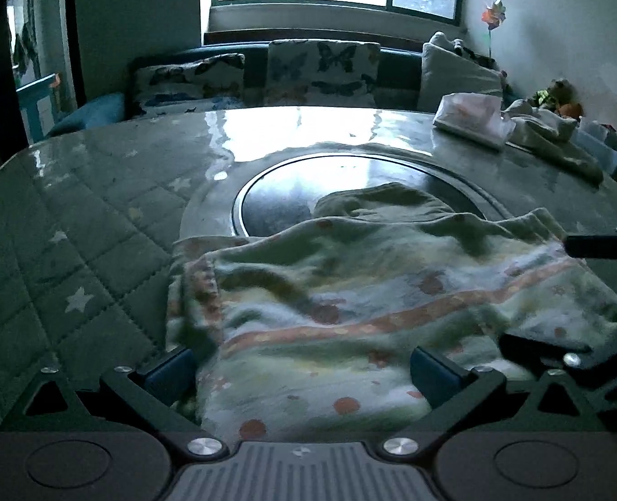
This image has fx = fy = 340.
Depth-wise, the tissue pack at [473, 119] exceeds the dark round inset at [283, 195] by 15.8 cm.
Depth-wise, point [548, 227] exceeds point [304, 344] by 10.1 cm.
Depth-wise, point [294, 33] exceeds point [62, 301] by 165.9 cm.
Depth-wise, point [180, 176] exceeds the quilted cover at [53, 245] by 9.5 cm.
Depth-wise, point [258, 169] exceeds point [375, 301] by 16.8 cm.
